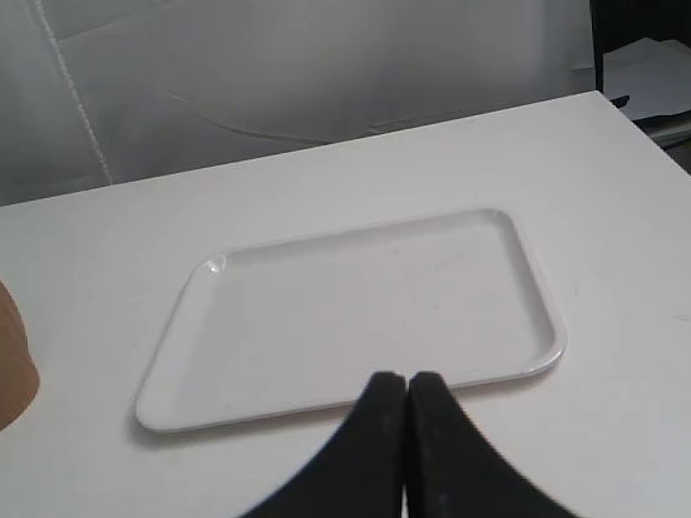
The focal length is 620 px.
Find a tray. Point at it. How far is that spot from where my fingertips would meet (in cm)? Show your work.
Where the fingertips would meet: pixel (405, 449), depth ≈ 12.0 cm
Tray: pixel (363, 314), depth ≈ 44.1 cm
Forward = object depth − fingertip depth = 44.1 − 12.0 = 32.1 cm
Right of the fingertips ≈ -2.6 cm
Down from the fingertips ≈ -0.6 cm
Straight-line distance = √(forward² + right² + down²) = √(32.1² + (-2.6)² + (-0.6)²) = 32.2 cm
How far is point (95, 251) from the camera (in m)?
0.590
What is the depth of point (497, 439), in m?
0.332
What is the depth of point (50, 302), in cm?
52.4
